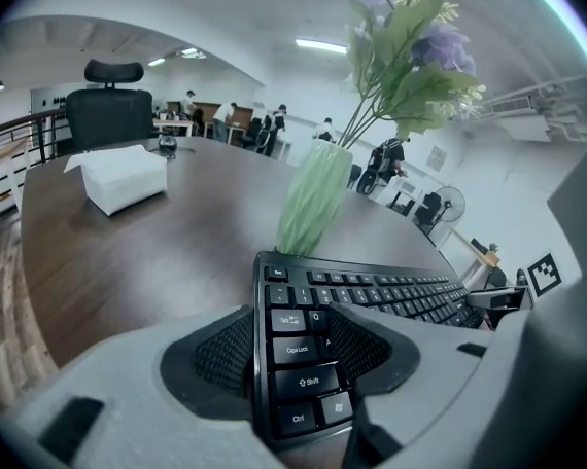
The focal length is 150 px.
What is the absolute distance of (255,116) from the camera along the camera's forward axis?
3882mm

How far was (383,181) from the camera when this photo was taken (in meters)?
2.01

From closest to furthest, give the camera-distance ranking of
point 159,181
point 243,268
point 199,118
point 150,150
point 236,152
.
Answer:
1. point 243,268
2. point 159,181
3. point 150,150
4. point 236,152
5. point 199,118

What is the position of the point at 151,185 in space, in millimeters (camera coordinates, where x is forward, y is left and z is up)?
(160, 192, 65)

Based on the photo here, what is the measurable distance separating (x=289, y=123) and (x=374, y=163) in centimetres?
303.7

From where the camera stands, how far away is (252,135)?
3.99 m

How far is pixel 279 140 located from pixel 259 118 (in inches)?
42.01

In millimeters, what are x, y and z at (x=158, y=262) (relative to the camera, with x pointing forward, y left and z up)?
(110, 119, -26)

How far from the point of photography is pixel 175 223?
153 mm

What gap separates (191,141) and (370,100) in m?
4.37

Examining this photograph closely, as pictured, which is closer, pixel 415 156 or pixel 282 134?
pixel 415 156

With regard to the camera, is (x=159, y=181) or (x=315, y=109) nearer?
(x=159, y=181)

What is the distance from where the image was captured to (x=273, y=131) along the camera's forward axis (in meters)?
3.25

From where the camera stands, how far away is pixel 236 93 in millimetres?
3636

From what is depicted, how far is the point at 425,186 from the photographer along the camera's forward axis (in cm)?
335.7

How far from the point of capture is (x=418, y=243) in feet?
1.37

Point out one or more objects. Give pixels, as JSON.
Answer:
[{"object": "keyboard", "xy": [366, 295]}]

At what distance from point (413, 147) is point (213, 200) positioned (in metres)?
4.70
